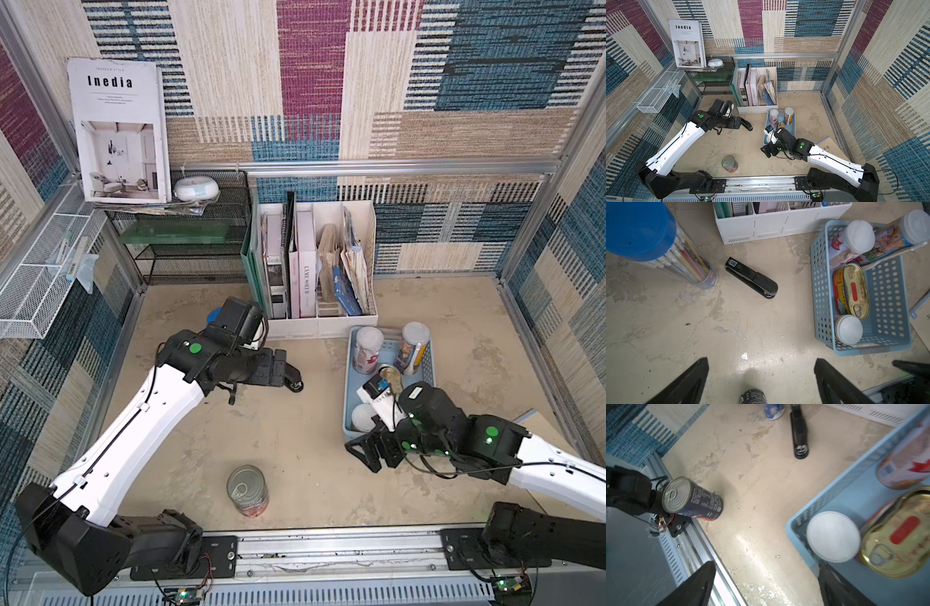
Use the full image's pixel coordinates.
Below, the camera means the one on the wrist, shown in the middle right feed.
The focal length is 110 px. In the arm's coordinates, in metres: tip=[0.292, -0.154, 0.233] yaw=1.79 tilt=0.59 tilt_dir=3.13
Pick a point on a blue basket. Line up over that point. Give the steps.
Blue basket: at (818, 290)
Spot straight below the gripper: (750, 328)
Error right in the picture ≈ 0.179 m
Error up in the picture ≈ 0.097 m
Picture right, in the arm's axes = (cos(yaw), sin(yaw)) = (cos(1.79), sin(1.79)) = (-0.217, 0.976)
Picture up, in the arm's axes = (-sin(yaw), cos(yaw)) = (-0.976, -0.217)
Move = error right × picture right + error up × picture up = 0.179 × (-0.217, 0.976) + 0.097 × (-0.976, -0.217) = (-0.134, 0.154) m
Target = tip + move = (0.292, -0.154) + (-0.134, 0.154) = (0.158, 0.000) m
Length of the move = √((-0.134)² + 0.154²) = 0.204 m
Lined up already (within 0.02 m)? 0.204 ≥ 0.02, so no
